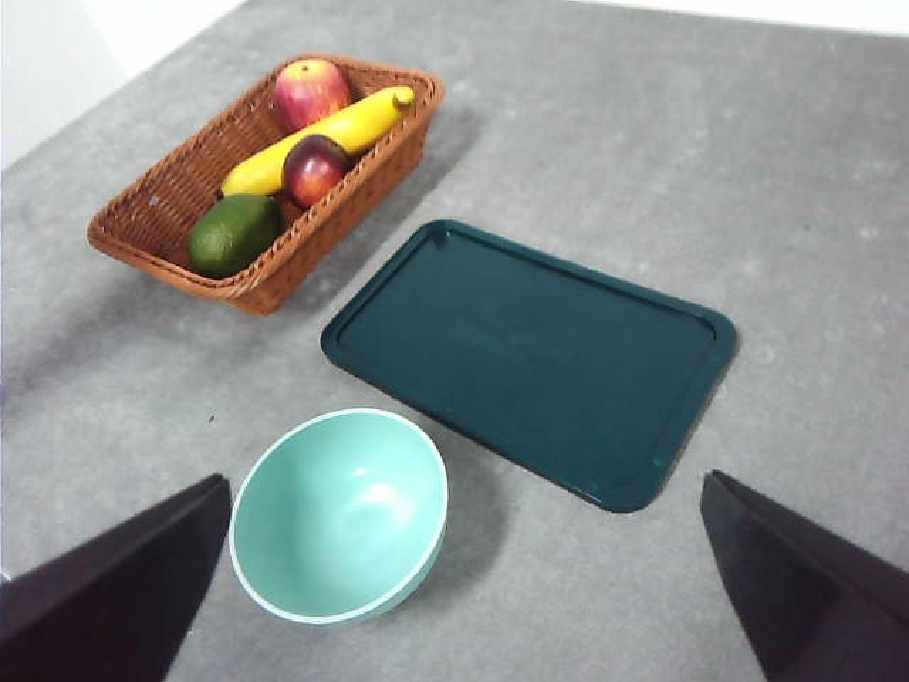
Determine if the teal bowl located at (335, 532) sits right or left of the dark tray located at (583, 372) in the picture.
Left

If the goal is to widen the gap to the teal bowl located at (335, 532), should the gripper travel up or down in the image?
Up

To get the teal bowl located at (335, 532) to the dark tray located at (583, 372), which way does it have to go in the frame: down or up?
Up

